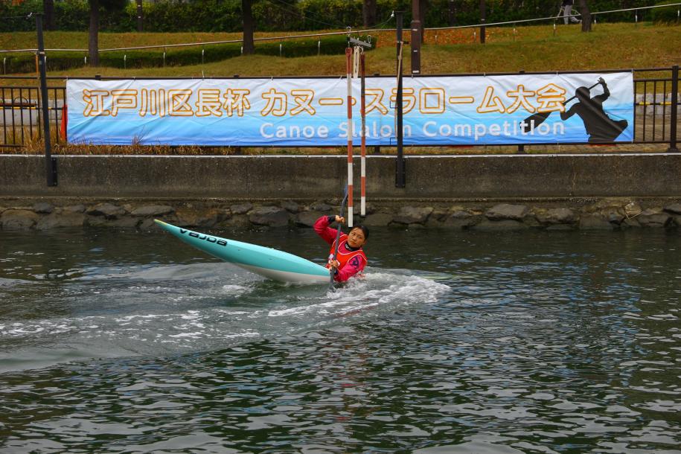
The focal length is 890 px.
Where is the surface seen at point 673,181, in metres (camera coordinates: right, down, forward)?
(6.38, -0.86, 17.06)

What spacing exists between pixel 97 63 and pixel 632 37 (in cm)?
2199

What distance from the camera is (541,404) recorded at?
7.43 meters

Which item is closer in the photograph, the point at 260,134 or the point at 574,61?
the point at 260,134

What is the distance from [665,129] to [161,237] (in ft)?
42.2

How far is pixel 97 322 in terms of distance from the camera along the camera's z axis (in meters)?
9.77

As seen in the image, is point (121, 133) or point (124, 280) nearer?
point (124, 280)

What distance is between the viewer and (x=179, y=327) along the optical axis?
9703 millimetres

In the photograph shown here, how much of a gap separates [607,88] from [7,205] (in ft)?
39.6

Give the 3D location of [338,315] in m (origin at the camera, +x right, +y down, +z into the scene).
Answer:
(-0.03, 1.04, 10.44)

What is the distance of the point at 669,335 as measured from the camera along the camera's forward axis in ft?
31.0

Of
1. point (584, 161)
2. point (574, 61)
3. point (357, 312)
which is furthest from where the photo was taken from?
point (574, 61)

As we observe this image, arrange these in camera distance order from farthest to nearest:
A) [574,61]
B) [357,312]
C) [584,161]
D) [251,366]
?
[574,61], [584,161], [357,312], [251,366]

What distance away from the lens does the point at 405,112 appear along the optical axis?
17.8 m

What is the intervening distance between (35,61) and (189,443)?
3678cm

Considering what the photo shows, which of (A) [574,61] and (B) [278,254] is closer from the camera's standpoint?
(B) [278,254]

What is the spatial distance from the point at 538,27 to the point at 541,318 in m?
34.1

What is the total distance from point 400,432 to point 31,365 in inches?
148

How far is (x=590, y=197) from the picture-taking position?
56.3ft

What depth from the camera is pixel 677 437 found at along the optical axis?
21.9 feet

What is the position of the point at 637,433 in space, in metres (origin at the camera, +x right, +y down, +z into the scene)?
(2.26, 1.57, 6.77)

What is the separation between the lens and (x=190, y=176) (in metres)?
17.8

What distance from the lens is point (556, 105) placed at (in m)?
17.5
